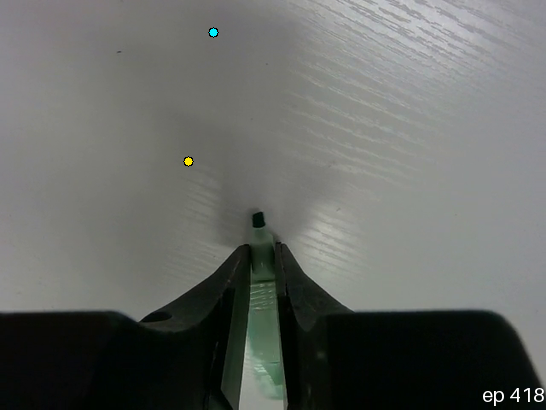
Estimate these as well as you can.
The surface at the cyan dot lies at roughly 0.12 m from the camera.
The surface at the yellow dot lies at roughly 0.14 m from the camera.
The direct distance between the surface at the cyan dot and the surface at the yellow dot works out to 0.05 m.
